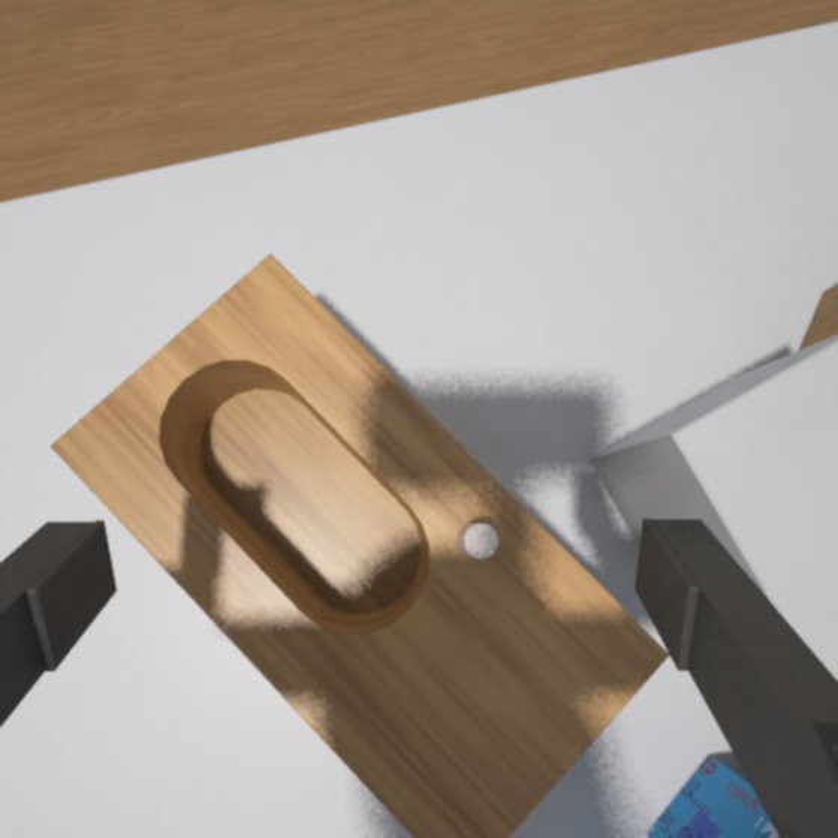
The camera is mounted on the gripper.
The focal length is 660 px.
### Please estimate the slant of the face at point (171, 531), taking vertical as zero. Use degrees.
~90°.

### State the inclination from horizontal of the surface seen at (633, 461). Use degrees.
~90°.

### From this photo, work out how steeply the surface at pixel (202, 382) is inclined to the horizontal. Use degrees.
~90°.

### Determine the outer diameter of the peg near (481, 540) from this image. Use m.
~0.009 m.

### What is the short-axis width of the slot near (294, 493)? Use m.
~0.043 m.

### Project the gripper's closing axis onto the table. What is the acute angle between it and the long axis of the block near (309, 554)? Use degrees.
~46°.

